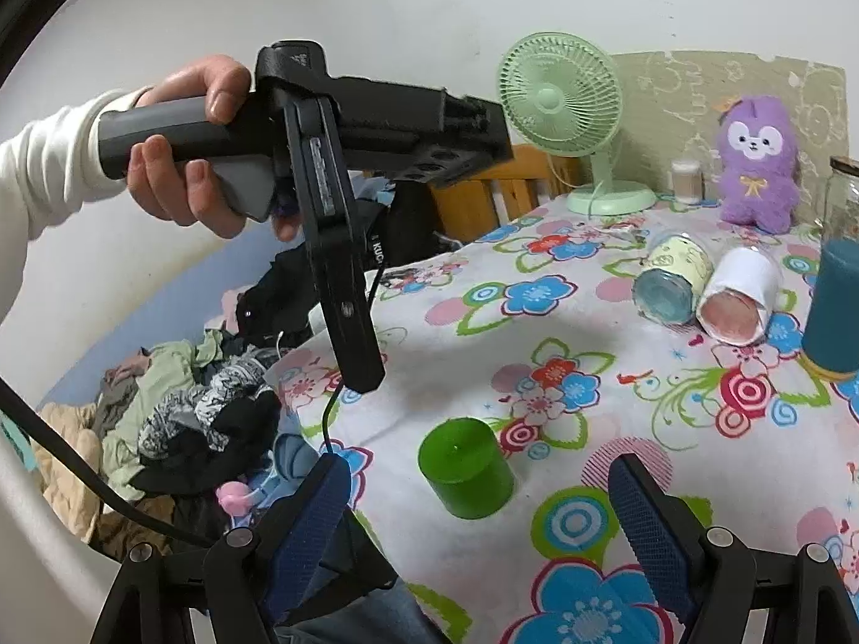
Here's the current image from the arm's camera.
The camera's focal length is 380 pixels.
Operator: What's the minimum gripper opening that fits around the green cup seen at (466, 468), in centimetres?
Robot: 4.7
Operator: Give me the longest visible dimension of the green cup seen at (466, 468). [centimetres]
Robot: 6.7
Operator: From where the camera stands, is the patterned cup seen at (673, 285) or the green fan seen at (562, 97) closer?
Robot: patterned cup
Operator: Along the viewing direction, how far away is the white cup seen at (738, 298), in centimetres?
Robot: 25.7
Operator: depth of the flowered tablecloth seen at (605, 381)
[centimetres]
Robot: 29.5
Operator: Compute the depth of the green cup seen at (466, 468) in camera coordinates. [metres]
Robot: 0.209
